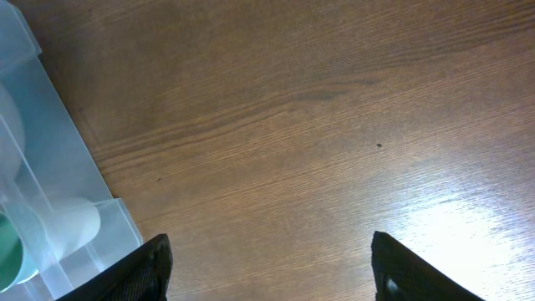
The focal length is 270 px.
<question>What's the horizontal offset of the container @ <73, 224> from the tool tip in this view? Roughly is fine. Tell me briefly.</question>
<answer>About 21 centimetres to the left.</answer>
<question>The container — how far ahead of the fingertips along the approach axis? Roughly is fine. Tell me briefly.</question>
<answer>Roughly 16 centimetres.</answer>
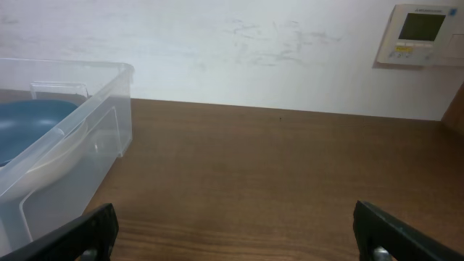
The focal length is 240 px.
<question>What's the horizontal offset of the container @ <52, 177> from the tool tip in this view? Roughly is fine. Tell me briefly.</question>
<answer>About 17 centimetres to the left.</answer>
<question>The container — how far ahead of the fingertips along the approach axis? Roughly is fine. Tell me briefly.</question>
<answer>Roughly 11 centimetres.</answer>
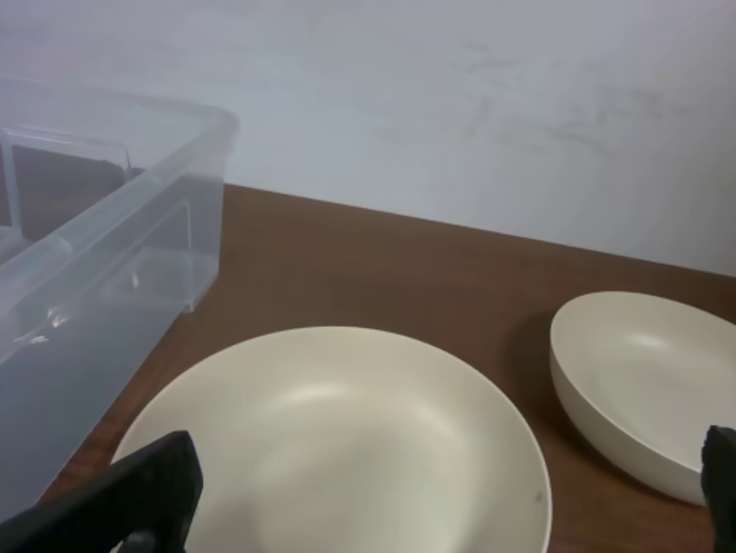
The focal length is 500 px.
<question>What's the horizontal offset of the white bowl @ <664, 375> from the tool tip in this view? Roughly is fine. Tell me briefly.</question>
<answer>About 19 centimetres to the right.</answer>
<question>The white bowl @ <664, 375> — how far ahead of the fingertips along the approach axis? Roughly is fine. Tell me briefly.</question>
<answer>Roughly 28 centimetres.</answer>
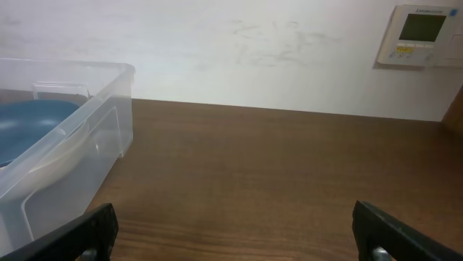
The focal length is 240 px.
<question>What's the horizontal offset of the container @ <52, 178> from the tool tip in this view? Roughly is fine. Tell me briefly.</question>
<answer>About 17 centimetres to the left.</answer>
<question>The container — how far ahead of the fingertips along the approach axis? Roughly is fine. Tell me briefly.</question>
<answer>Roughly 11 centimetres.</answer>
